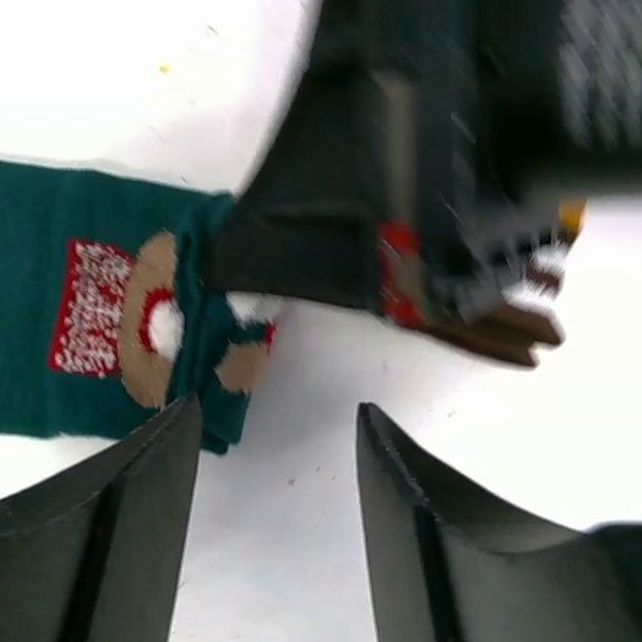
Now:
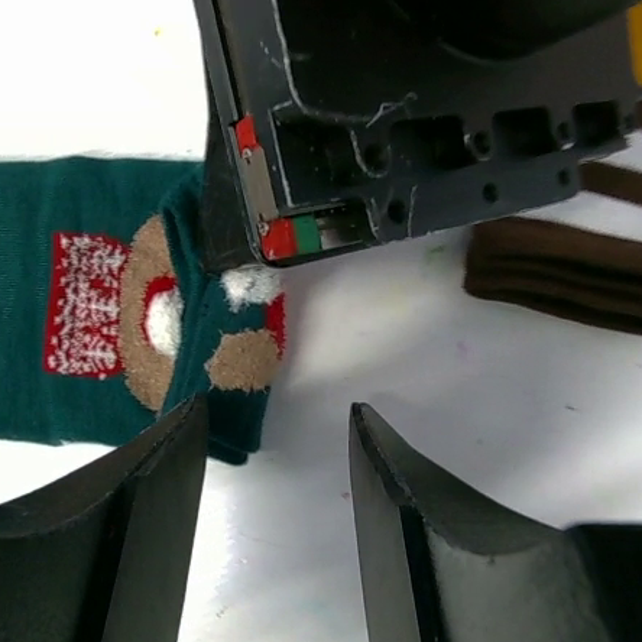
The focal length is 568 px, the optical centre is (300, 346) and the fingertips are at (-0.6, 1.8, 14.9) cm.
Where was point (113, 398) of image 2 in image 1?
[110, 395]
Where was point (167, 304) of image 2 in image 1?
[166, 313]
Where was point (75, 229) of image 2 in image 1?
[89, 237]
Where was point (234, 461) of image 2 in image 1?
[218, 451]
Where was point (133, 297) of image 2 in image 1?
[134, 304]
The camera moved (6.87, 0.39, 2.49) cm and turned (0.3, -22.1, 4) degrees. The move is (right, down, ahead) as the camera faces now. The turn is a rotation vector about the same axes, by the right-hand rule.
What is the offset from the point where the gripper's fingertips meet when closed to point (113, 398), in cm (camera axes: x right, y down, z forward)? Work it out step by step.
In image 1: (110, 395)
Lens distortion: small
Corrected for the turn = (110, 395) rotated by (-0.3, 22.1, -4) degrees = (339, 401)
Shift in x = 339 - 113 = 226 px
Pixels from centre = 339 - 300 = 39 px
Depth = (focal length * move right - pixels from centre * move ahead) / shift = (568 * 6.87 - 39 * 2.49) / 226 = (3902.16 - 97.11) / 226 = 3805.05 / 226 = 16.8 cm
Right of the camera = (x - centre x) * depth / focal length = (113 - 300) * 16.8 / 568 = -5.5 cm
Down from the camera = (y - centre y) * depth / focal length = (398 - 346) * 16.8 / 568 = 1.5 cm
From the fingertips = (right, down, depth) - fingertips = (-5.5, 1.5, 16.8) - (-0.6, 1.8, 14.9) = (-4.9, -0.3, 1.9) cm
Would closing now pinch that exact spot? maybe
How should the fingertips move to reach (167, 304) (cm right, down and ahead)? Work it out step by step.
In image 1: (166, 313)
Lens distortion: small
Corrected for the turn = (166, 313) rotated by (-0.3, 22.1, -4) degrees = (386, 318)
Shift in x = 386 - 167 = 219 px
Pixels from centre = 386 - 300 = 86 px
Depth = (focal length * move right - pixels from centre * move ahead) / shift = (568 * 6.87 - 86 * 2.49) / 219 = (3902.16 - 214.14) / 219 = 3688.02 / 219 = 16.8 cm
Right of the camera = (x - centre x) * depth / focal length = (167 - 300) * 16.8 / 568 = -3.9 cm
Down from the camera = (y - centre y) * depth / focal length = (304 - 346) * 16.8 / 568 = -1.2 cm
From the fingertips = (right, down, depth) - fingertips = (-3.9, -1.2, 16.8) - (-0.6, 1.8, 14.9) = (-3.3, -3.0, 1.9) cm
Would closing now pinch that exact spot? no
